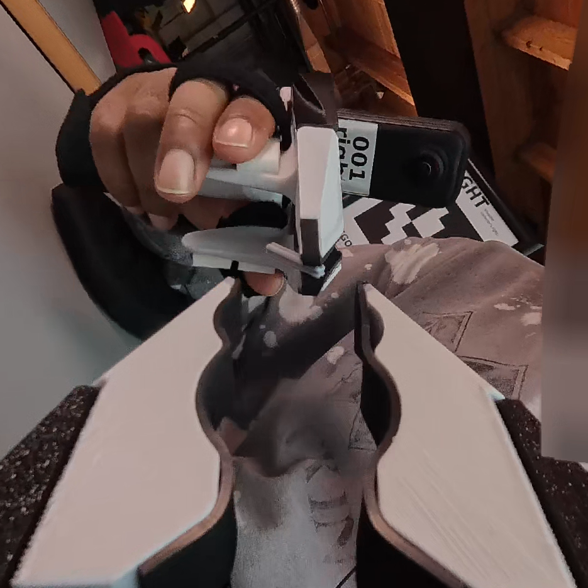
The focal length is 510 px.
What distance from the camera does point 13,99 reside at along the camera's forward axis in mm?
409

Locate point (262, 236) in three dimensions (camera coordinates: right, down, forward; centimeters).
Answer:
(-1.3, -2.2, 21.5)

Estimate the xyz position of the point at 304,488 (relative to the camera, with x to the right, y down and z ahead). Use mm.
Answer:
(6, 123, 304)

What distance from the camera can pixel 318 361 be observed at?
1.420 ft

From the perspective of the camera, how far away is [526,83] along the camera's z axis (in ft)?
14.864

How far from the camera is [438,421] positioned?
86 millimetres

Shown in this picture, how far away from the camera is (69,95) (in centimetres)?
58.5

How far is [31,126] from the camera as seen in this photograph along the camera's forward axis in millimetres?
408

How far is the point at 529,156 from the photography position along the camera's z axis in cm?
477.8

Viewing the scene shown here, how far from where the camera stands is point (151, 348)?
106 mm

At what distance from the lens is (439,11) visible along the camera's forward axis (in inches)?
161.90

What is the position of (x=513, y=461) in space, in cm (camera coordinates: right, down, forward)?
(3.5, 2.7, 7.8)
